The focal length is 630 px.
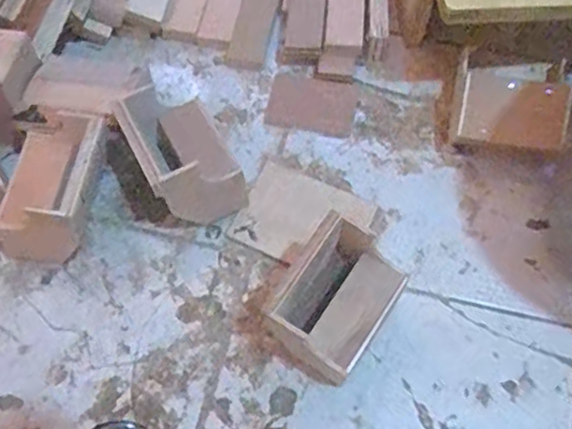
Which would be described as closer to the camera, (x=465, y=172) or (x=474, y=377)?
(x=474, y=377)

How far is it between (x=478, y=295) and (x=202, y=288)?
0.252 metres

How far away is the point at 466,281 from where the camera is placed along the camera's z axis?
57.7 centimetres

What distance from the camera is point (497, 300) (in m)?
0.570

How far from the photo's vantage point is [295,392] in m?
0.528

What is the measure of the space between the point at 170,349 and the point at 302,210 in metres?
0.176

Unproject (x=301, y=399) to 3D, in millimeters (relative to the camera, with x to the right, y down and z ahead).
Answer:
(13, 155, 525)

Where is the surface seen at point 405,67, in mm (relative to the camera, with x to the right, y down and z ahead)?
(129, -158, 675)

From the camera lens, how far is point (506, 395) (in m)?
0.530

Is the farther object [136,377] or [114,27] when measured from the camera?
[114,27]

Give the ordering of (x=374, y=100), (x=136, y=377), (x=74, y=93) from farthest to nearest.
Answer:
(x=374, y=100) > (x=74, y=93) > (x=136, y=377)

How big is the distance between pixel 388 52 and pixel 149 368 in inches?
15.90

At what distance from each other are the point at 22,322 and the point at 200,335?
0.520ft

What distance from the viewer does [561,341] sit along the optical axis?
0.552 metres

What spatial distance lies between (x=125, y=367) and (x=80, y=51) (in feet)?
1.093

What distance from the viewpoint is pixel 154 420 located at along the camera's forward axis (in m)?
0.520

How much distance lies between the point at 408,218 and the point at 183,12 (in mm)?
335

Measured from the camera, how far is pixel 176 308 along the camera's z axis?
0.561m

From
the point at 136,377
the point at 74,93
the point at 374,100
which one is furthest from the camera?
the point at 374,100

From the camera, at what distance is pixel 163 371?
21.17 inches

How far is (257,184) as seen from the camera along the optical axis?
60.9 cm

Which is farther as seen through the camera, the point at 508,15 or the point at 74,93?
the point at 74,93

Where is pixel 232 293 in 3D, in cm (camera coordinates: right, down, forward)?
(-4.9, 7.2, 56.9)
